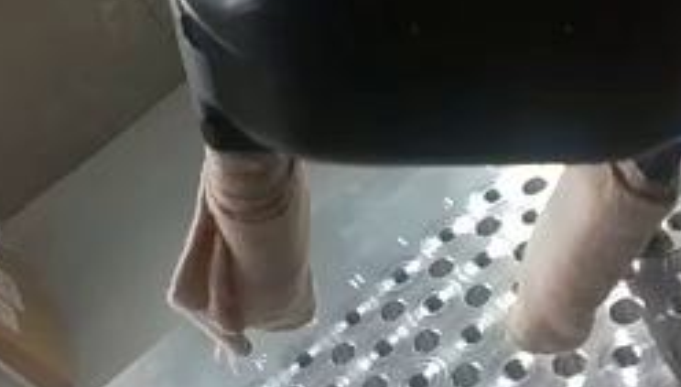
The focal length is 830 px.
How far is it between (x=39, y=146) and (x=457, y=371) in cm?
223.1

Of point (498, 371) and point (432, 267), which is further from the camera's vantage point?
point (432, 267)

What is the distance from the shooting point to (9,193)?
228.1 cm

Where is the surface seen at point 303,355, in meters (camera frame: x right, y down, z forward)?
(-0.012, 0.051, 0.259)

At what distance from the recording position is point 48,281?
1.906 metres

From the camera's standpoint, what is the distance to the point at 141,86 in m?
2.367

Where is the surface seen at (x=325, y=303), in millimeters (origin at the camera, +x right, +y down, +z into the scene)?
(-5, 36, 272)

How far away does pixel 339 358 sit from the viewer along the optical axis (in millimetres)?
251

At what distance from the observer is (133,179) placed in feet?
6.857

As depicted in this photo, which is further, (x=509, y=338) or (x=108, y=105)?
(x=108, y=105)

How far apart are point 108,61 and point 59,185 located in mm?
359

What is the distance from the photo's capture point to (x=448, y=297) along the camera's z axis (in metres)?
0.245

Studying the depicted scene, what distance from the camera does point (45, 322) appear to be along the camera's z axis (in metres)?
1.635

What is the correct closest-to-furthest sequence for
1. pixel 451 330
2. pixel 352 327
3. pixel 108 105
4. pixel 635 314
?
pixel 635 314, pixel 451 330, pixel 352 327, pixel 108 105

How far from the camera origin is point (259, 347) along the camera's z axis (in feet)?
0.894

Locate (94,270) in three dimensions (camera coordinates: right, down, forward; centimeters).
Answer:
(-53.6, 16.9, 184.2)

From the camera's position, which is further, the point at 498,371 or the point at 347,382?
the point at 347,382

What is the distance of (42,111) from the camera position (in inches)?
89.00

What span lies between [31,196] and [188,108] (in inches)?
19.59

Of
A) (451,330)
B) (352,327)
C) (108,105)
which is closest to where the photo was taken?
(451,330)

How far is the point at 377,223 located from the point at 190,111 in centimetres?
198.4

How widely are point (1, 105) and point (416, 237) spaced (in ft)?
7.040

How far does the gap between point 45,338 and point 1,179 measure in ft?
2.792
